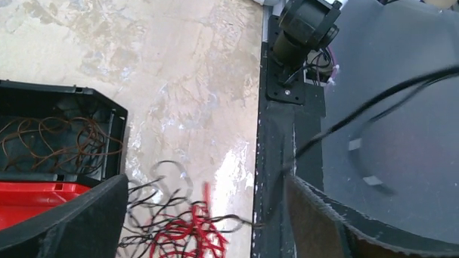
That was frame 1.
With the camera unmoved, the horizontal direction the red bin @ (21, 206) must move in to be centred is right.
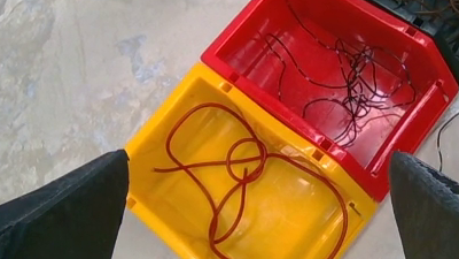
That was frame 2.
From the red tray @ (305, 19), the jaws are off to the left as seen in the photo.
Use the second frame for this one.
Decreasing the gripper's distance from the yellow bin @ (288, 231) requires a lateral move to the right.
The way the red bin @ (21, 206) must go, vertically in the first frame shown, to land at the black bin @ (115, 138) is up.
